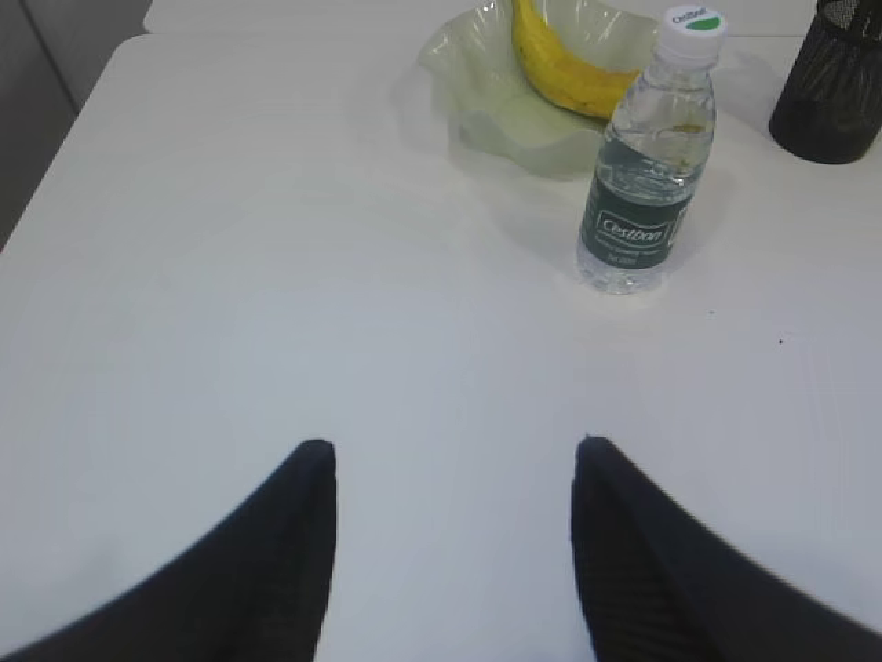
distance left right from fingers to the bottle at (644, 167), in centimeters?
Right: 11.0 centimeters.

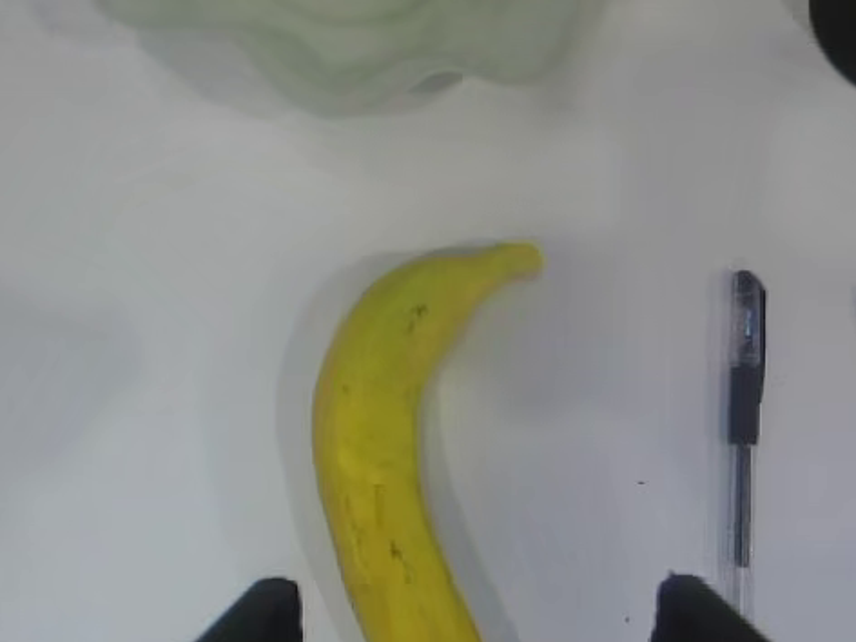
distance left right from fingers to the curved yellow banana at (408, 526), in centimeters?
Left: 1.9 centimeters.

